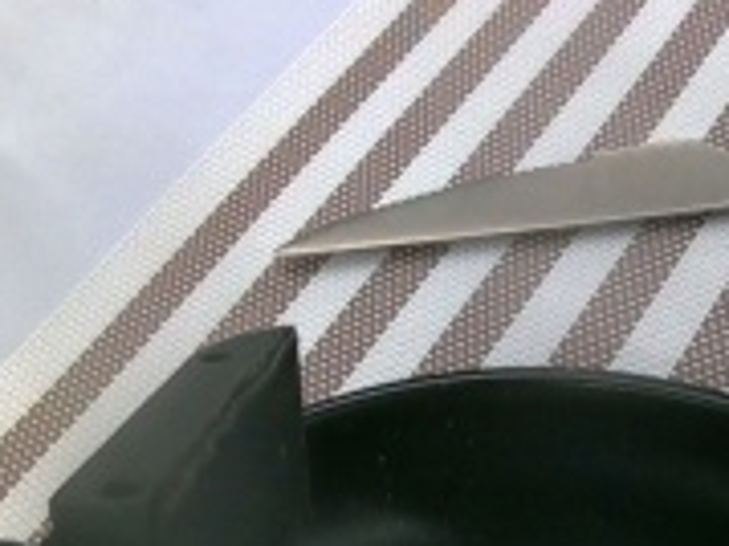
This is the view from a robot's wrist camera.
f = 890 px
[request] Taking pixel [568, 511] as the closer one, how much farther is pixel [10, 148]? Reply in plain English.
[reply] Looks like 4.2 inches.
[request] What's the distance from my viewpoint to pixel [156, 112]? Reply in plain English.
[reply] About 9.7 inches.
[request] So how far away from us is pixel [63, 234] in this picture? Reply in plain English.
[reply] About 9.1 inches from the camera.
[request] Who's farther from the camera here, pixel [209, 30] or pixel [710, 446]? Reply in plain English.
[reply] Pixel [209, 30] lies farther out.
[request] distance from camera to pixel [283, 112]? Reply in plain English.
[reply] Roughly 9.2 inches.
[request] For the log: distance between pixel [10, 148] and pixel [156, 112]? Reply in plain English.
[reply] Estimated: 1.6 inches.
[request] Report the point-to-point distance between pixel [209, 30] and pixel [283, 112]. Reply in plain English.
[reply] ~1.6 inches
